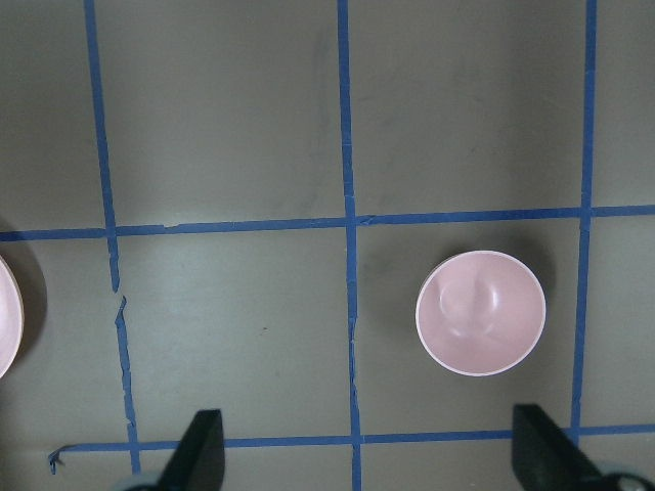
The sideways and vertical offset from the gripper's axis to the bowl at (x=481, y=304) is 139 mm right and 34 mm down.
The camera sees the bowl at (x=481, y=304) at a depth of 483 mm.
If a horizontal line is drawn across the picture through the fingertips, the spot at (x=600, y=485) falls below it.
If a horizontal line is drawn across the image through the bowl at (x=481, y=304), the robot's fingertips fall below it.
